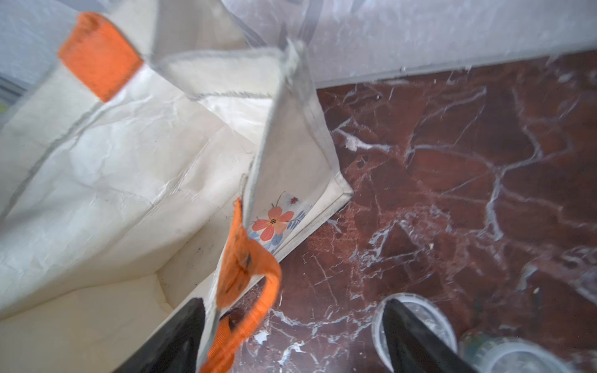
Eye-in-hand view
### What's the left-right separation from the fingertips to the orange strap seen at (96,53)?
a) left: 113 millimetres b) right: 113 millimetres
a)

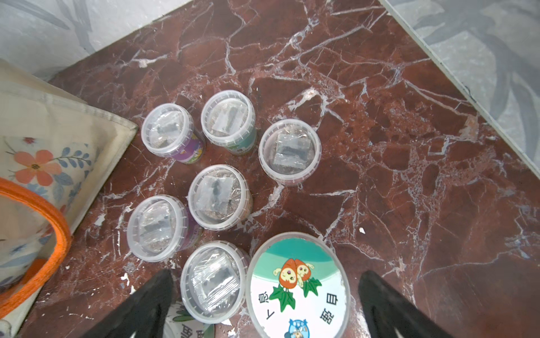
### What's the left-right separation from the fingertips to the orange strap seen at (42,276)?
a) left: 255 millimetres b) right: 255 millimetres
a)

